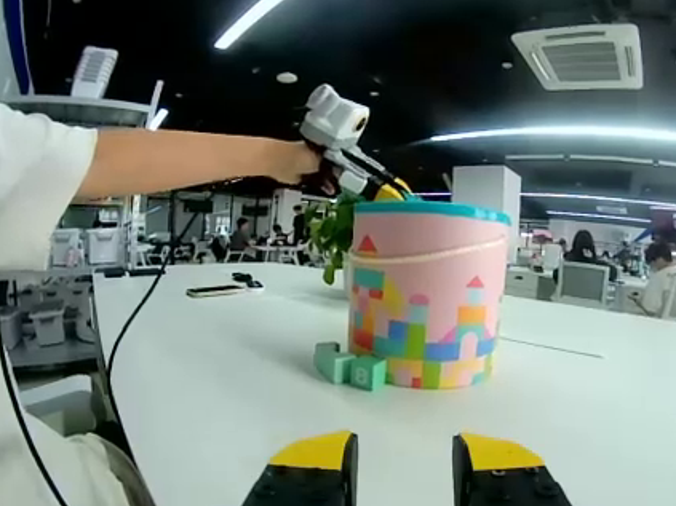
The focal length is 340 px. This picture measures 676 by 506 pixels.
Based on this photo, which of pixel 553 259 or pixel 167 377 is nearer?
pixel 167 377

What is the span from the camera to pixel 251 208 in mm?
6070

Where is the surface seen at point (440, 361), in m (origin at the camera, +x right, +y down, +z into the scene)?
(0.108, 0.116, 0.334)

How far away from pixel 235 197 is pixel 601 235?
6512mm

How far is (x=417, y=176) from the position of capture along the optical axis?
5.483 m

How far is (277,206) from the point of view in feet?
19.390

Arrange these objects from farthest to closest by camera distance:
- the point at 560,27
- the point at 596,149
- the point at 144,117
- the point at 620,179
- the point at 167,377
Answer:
the point at 620,179 → the point at 596,149 → the point at 144,117 → the point at 560,27 → the point at 167,377

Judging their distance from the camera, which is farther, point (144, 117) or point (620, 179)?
point (620, 179)

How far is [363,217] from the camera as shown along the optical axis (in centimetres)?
38.6

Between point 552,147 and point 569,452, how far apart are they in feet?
16.998

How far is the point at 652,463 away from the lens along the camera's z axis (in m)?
0.132

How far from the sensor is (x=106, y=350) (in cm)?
38.5

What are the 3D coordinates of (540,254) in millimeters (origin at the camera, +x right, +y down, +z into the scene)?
(2983, -26, 4325)

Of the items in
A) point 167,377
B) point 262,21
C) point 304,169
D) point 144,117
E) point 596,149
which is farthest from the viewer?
point 596,149

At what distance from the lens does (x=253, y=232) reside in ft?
20.167

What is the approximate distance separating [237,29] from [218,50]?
51.6 cm

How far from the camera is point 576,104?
2658 mm

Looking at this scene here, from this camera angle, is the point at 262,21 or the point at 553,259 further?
the point at 553,259

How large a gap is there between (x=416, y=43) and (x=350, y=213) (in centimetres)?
251.4

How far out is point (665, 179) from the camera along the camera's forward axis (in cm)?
346.2

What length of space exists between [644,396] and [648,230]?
19.097ft

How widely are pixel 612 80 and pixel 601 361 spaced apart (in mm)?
2815

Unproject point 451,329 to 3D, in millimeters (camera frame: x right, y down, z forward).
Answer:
(119, 81, 333)
